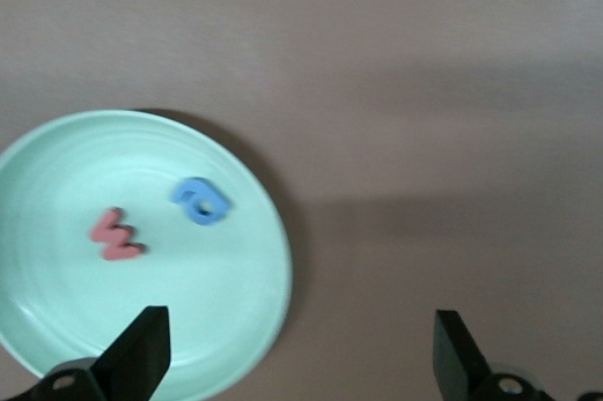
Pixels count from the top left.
Does the end effector have to travel left to line up with the blue rounded letter located at (199, 202)?
yes
How far forward, along the gripper's axis, is the blue rounded letter located at (199, 202) from the tips of the jaws, in inches?
4.9 in
The blue rounded letter located at (199, 202): does the gripper go up or down in its camera picture to point straight at it?
up
